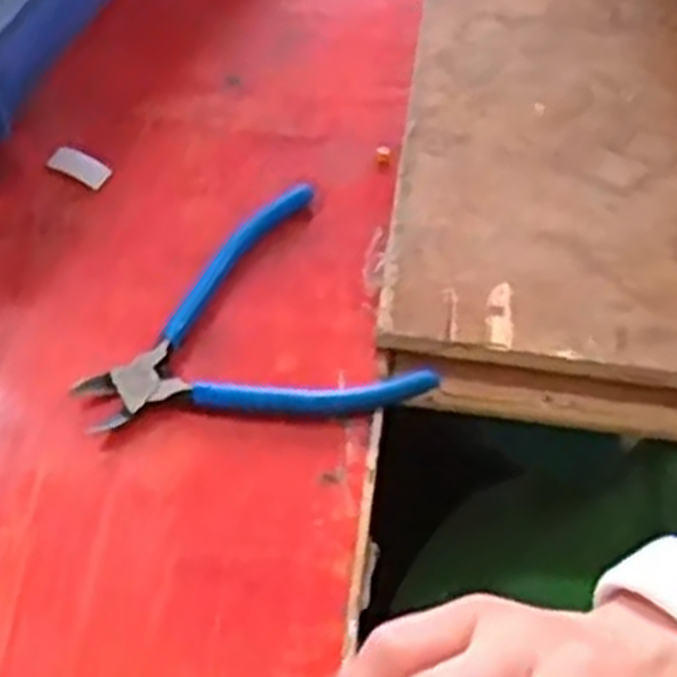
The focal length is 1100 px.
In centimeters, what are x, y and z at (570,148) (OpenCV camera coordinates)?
(11.0, -9.1, 53.4)

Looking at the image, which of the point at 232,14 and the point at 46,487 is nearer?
the point at 46,487

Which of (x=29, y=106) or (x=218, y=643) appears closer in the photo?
(x=218, y=643)

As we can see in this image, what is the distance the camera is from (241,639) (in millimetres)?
431

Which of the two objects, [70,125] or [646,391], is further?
[70,125]

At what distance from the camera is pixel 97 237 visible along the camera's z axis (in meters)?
0.519

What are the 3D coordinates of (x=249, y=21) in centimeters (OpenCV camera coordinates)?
(-4.7, -16.8, 57.9)

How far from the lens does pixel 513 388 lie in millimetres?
488

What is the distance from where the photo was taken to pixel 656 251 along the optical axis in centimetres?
50.7

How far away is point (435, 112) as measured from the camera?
54.2 centimetres

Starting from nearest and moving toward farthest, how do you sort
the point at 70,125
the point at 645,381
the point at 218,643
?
the point at 218,643 → the point at 645,381 → the point at 70,125

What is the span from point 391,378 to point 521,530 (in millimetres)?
120

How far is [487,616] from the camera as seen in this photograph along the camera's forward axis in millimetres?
315

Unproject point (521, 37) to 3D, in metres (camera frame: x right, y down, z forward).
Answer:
(0.093, -0.153, 0.564)

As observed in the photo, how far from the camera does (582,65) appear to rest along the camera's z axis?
556 millimetres

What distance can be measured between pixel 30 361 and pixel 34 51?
0.519 feet

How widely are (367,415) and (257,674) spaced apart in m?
0.117

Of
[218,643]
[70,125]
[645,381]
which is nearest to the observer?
[218,643]

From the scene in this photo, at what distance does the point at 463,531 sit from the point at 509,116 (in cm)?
20.3

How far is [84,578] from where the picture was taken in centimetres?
43.8

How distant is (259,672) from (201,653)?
2.4cm

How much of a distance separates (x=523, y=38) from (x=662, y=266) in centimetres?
14.4

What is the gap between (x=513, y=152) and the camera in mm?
527
